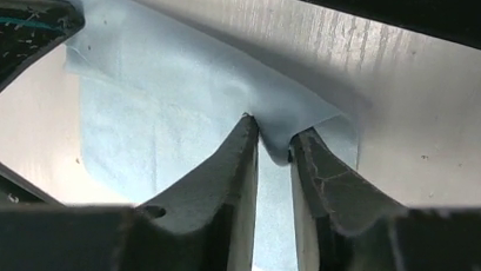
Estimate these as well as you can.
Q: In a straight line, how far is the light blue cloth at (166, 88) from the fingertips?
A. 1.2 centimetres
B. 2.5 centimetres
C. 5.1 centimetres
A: C. 5.1 centimetres
